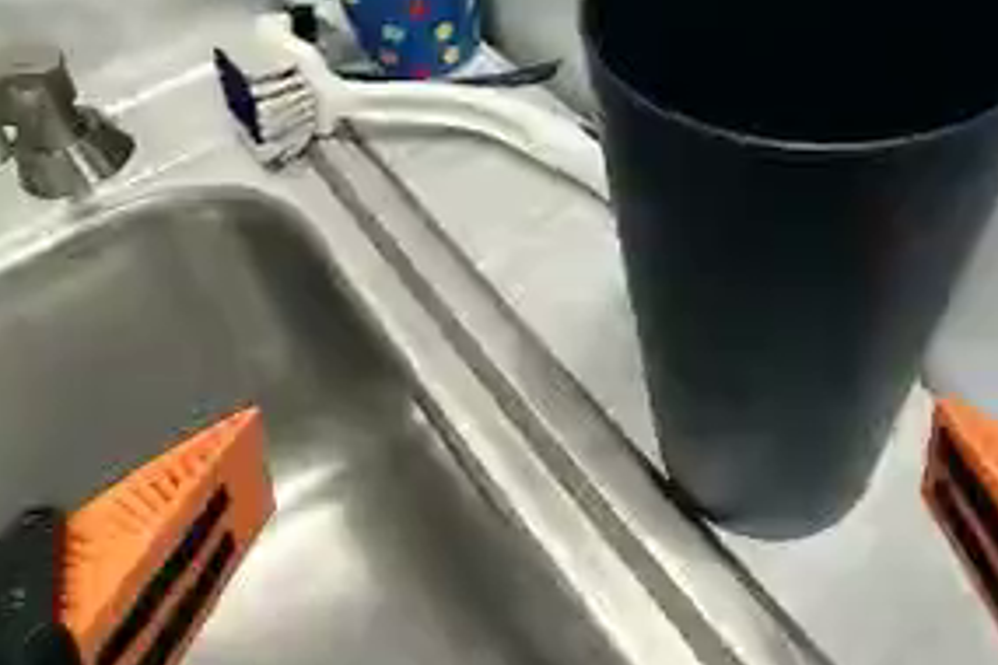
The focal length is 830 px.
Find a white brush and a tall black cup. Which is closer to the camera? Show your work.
White brush: at (288, 96), depth ≈ 37.5 cm
Tall black cup: at (817, 61), depth ≈ 20.0 cm
Comparison: 20.0 < 37.5
Closer: tall black cup
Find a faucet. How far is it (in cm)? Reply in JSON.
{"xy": [22, 78], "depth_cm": 36.7}
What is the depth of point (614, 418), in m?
0.288
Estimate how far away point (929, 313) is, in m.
0.175
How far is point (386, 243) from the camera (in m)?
0.356
